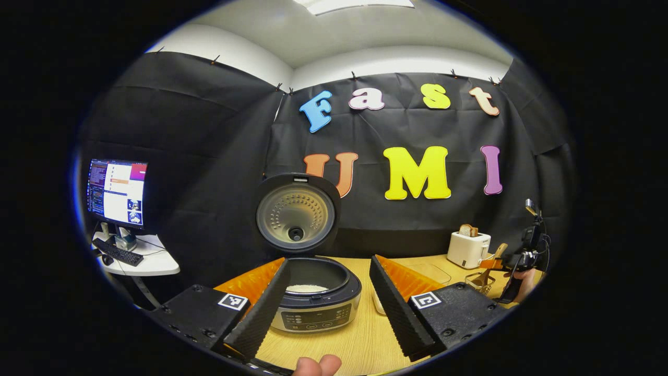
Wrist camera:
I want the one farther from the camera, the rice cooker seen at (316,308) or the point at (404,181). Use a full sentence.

Depth comparison of the rice cooker seen at (316,308) and the point at (404,181): the farther is the point at (404,181).

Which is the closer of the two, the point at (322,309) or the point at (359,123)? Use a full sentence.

The point at (322,309) and the point at (359,123) differ in depth, and the closer of them is the point at (322,309).

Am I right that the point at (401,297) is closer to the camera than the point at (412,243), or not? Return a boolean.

true

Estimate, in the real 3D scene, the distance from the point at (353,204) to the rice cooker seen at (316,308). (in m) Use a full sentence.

The vector from the point at (353,204) to the rice cooker seen at (316,308) has a length of 0.650 m.

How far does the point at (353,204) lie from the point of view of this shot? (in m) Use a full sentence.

Seen from the camera, the point at (353,204) lies at a depth of 0.820 m.

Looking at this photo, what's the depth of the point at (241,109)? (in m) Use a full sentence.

The scene depth at the point at (241,109) is 0.821 m.

